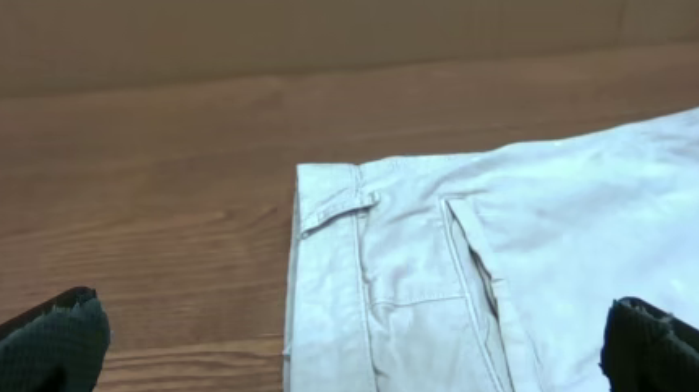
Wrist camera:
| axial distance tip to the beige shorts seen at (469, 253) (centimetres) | 19 |
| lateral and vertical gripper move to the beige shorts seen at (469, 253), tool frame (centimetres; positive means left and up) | [-7, -14] |
